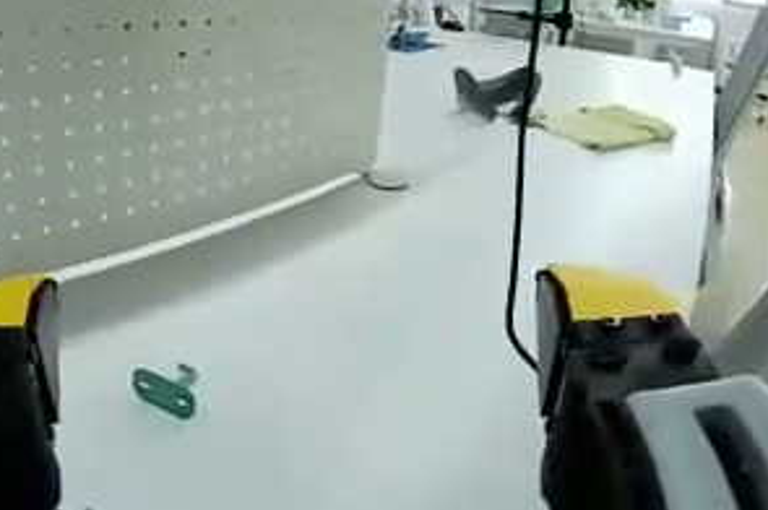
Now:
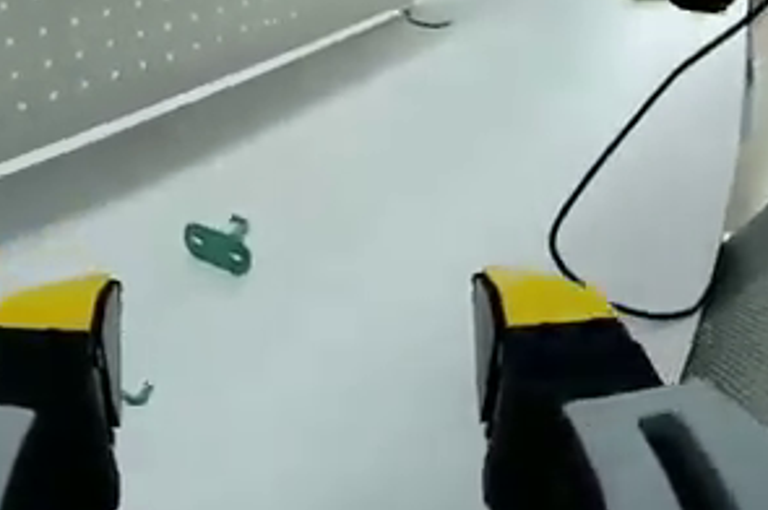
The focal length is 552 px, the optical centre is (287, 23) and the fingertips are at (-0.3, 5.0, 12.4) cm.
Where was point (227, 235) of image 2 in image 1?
[175, 382]
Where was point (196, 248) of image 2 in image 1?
[143, 392]
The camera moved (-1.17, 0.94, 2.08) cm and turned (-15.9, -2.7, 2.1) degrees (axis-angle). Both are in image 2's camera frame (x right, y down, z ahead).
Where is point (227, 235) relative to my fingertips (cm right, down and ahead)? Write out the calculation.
Match in image 1: (175, 382)
Lens distortion: too large to triangulate
Depth by eye: about 29.3 cm
Right of the camera: about -3.4 cm
Down from the camera: about 11.9 cm
From the fingertips = (right, down, depth) - fingertips = (-3.4, 11.9, 29.3) - (-0.3, 5.0, 12.4) = (-3.1, 6.9, 16.9) cm
Between the fingers? no
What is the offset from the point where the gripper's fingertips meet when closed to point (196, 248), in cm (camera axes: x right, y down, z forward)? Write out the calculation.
Match in image 1: (143, 392)
Lens distortion: too large to triangulate
Depth by eye: about 30.4 cm
Right of the camera: about -5.4 cm
Down from the camera: about 13.3 cm
From the fingertips = (right, down, depth) - fingertips = (-5.4, 13.3, 30.4) - (-0.3, 5.0, 12.4) = (-5.1, 8.3, 18.0) cm
Between the fingers? no
